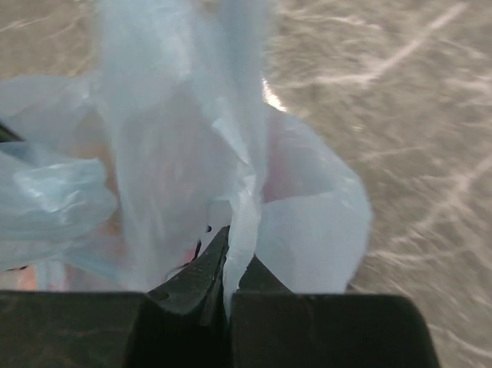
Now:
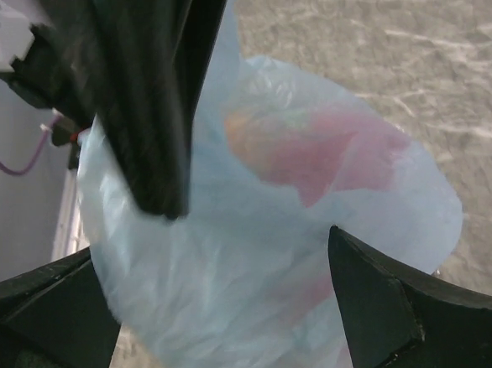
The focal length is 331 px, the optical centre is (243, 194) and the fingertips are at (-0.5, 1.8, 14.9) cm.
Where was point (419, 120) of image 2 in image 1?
[268, 83]
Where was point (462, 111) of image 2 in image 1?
[302, 63]
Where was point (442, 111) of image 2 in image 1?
[284, 69]
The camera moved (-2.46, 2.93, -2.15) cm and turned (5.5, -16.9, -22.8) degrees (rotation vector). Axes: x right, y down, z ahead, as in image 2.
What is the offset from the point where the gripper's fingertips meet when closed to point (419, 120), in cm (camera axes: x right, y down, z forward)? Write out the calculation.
Same point in image 1: (268, 83)
Lens distortion: small
With the camera's turn undone = (268, 83) rotated by (-5.5, 16.9, 22.8) degrees = (406, 148)
Shift in y = 148 - 120 = 28 px
Pixels from centre = 148 - 194 = -46 px
Depth = (focal length × move down - pixels from centre × move ahead) / shift = (331 × 2.93 - (-46) × (-2.15)) / 28 = (969.83 - 98.9) / 28 = 870.93 / 28 = 31.1 cm
Right of the camera ≈ 16.6 cm
Down from the camera ≈ -7.1 cm
Offset = (right, down, depth) - fingertips = (16.6, -7.1, 31.1) - (-0.5, 1.8, 14.9) = (17.1, -8.9, 16.2) cm
Between the fingers? no
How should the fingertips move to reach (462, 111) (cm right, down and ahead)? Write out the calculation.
Same point in image 1: (302, 63)
Lens distortion: small
With the camera's turn undone = (302, 63) rotated by (-5.5, 16.9, 22.8) degrees = (452, 140)
Shift in y = 140 - 111 = 29 px
Pixels from centre = 140 - 194 = -54 px
Depth = (focal length × move down - pixels from centre × move ahead) / shift = (331 × 2.93 - (-54) × (-2.15)) / 29 = (969.83 - 116.1) / 29 = 853.73 / 29 = 29.4 cm
Right of the camera ≈ 19.6 cm
Down from the camera ≈ -7.5 cm
Offset = (right, down, depth) - fingertips = (19.6, -7.5, 29.4) - (-0.5, 1.8, 14.9) = (20.1, -9.3, 14.5) cm
Between the fingers? no
